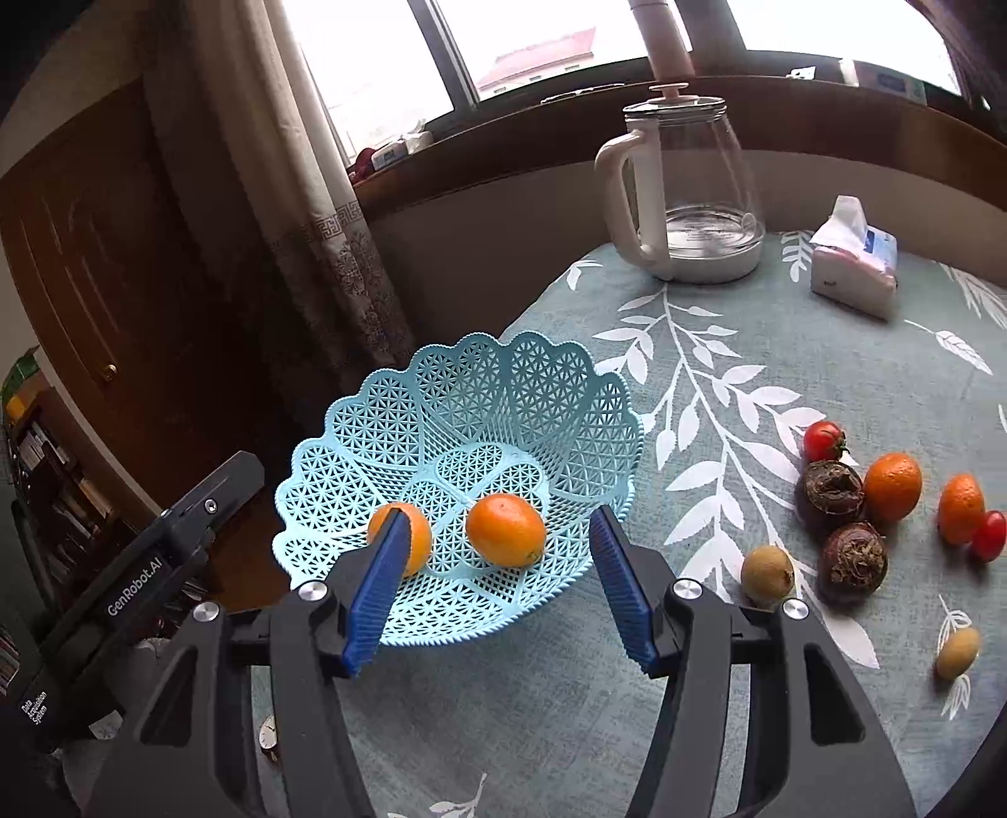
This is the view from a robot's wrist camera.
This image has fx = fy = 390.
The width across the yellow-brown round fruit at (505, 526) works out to four centimetres.
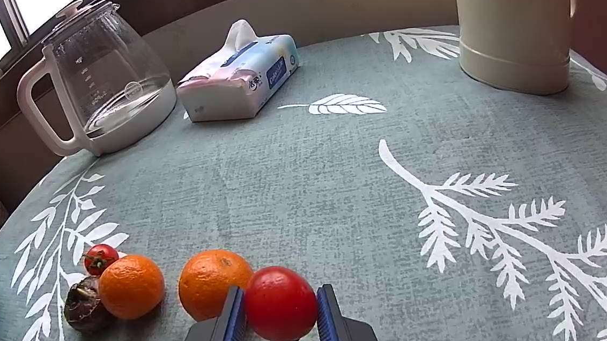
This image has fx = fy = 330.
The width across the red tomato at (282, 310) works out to three centimetres.
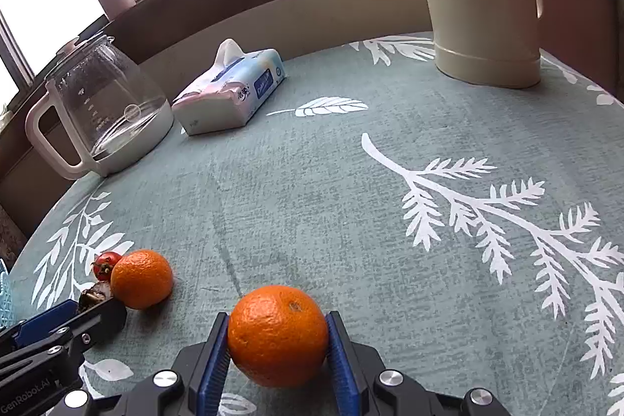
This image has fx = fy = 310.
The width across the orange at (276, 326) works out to three centimetres.
